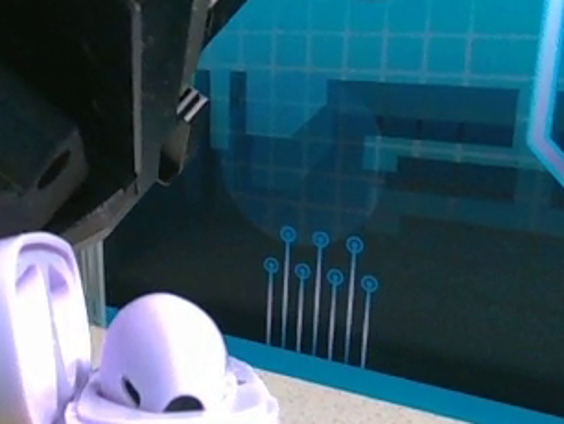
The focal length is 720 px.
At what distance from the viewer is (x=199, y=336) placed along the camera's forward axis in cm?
6.9

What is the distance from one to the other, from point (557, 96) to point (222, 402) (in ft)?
2.099

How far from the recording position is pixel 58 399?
7.3 cm

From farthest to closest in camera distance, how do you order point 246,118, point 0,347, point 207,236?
point 207,236, point 246,118, point 0,347

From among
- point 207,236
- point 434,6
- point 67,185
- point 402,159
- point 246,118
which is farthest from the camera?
point 207,236

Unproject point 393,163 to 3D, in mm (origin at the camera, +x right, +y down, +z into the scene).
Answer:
(105, -47, 720)

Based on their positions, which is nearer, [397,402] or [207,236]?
[397,402]

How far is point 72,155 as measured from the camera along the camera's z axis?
83 millimetres

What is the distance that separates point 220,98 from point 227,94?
10mm

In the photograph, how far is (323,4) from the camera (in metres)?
0.708

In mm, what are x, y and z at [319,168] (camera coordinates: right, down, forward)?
(36, -44, 752)

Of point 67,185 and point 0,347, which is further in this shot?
point 67,185

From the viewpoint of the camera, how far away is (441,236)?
2.358 ft

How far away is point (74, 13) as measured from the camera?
6.6 centimetres

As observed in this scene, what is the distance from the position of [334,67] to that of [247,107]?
103 mm

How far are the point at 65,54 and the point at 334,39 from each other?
2.159ft

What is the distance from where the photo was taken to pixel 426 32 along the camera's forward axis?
2.222 ft

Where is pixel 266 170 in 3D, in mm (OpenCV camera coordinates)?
(-19, -44, 776)

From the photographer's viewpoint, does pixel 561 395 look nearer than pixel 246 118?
Yes

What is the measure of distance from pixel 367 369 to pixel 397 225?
164 millimetres

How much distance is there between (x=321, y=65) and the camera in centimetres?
72.4

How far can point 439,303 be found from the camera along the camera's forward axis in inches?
28.96

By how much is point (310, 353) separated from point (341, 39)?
1.109 ft
